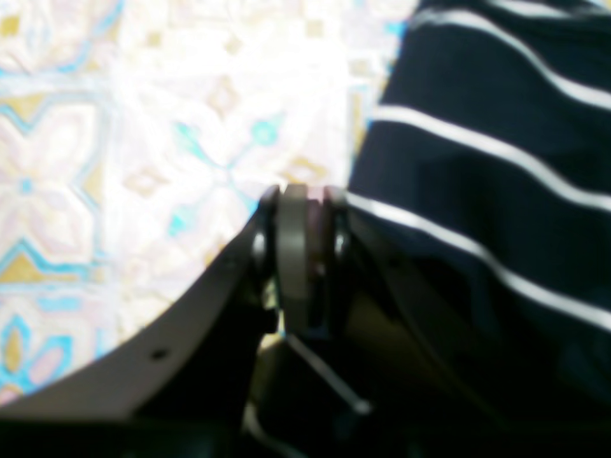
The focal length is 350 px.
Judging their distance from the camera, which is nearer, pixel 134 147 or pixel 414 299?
pixel 414 299

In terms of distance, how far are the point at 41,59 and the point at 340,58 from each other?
0.409 feet

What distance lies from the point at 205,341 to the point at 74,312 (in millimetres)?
105

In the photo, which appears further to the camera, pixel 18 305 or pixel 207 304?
pixel 18 305

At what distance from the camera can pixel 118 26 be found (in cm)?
14.1

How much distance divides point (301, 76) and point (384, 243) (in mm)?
76

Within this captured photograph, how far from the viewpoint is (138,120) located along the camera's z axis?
5.43 inches

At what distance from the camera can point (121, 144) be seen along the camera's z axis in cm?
13.8

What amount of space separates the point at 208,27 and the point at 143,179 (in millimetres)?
64

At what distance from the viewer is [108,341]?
13.5 centimetres

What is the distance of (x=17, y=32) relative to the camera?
14.8 cm

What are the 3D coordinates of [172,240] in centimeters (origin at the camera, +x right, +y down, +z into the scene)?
(-5.1, 0.5, 13.3)

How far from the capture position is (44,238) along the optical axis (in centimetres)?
14.1

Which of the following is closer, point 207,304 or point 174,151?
point 207,304

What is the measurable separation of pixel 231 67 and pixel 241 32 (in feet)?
0.046

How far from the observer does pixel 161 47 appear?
0.138 meters

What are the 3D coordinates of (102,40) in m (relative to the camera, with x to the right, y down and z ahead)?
(-0.083, -0.077, 0.142)

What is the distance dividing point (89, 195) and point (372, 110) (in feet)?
0.376

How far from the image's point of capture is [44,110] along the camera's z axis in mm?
144

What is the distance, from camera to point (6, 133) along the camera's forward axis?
146 mm

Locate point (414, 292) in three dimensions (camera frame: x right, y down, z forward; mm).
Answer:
(23, 13, 72)
